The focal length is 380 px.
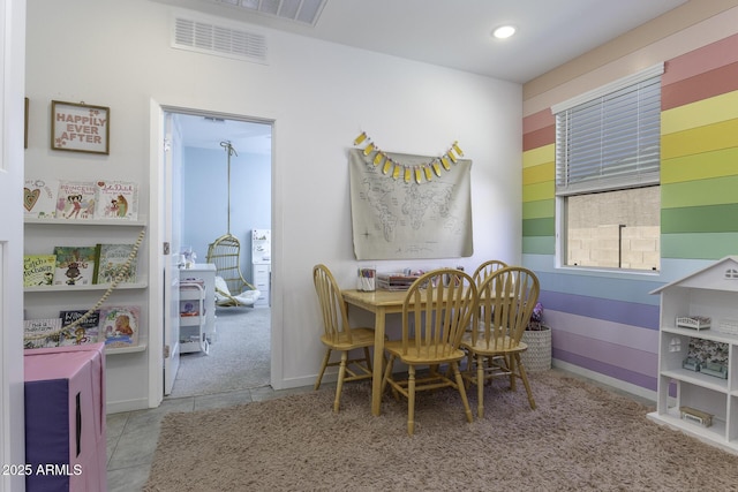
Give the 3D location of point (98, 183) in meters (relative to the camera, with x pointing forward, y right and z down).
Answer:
(2.26, -1.62, -0.37)

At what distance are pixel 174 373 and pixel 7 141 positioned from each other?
2379 mm

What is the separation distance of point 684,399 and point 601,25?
2.49 m

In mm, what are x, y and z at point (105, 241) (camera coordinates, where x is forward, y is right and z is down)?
(2287, -1597, -28)

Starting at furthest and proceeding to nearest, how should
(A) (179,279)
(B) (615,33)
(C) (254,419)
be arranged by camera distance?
(A) (179,279), (B) (615,33), (C) (254,419)

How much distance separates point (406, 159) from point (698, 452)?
98.5 inches

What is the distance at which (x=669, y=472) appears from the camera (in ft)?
5.60

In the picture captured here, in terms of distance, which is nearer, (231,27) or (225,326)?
(231,27)

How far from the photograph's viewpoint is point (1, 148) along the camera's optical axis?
81cm

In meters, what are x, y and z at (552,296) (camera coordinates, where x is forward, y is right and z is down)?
(3.28, 1.60, 0.44)

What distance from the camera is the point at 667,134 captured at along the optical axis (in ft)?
8.09

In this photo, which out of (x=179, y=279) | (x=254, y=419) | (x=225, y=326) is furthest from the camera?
(x=225, y=326)

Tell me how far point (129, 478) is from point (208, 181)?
5267mm

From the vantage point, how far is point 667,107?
2469 millimetres

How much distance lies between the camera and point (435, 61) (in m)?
3.18

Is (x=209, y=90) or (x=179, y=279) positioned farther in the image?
(x=179, y=279)

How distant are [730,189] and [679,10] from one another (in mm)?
1198

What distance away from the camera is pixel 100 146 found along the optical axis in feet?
7.44

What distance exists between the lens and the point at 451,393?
2.58m

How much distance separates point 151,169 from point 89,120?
42 centimetres

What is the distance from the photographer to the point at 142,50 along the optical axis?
2.37m

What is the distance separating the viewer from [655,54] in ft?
8.32
